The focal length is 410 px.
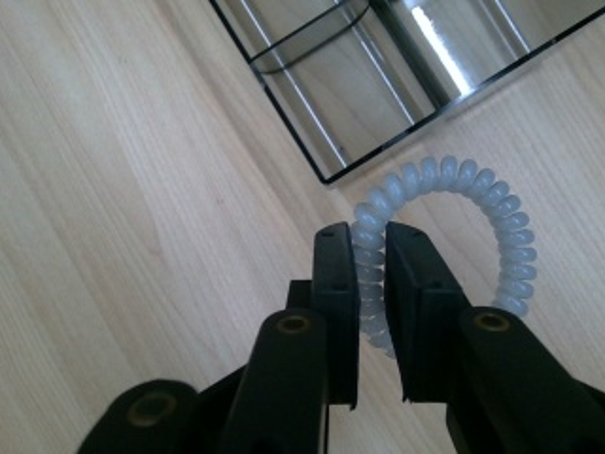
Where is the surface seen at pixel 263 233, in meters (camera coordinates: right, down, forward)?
(-0.018, 0.003, 0.195)

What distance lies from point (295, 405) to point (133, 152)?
0.176 m

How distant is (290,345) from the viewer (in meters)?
0.064

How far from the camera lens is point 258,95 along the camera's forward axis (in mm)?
194

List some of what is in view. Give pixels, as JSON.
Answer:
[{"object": "pale coiled hair tie", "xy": [488, 222]}]

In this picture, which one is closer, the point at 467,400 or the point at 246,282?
the point at 467,400

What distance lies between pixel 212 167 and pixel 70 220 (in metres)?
0.072

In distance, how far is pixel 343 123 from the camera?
191mm

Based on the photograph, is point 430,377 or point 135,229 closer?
point 430,377

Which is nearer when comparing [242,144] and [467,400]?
[467,400]

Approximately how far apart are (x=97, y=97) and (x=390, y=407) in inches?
7.93

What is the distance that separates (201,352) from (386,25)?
0.577 feet

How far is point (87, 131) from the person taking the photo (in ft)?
0.660

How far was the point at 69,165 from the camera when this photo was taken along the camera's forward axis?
0.202m

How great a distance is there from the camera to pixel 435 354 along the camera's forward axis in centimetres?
7.4

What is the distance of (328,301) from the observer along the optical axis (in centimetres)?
7.4

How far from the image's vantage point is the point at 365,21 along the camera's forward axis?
0.189 metres

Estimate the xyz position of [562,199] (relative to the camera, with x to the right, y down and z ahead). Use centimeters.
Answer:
(12.1, -1.3, 18.2)
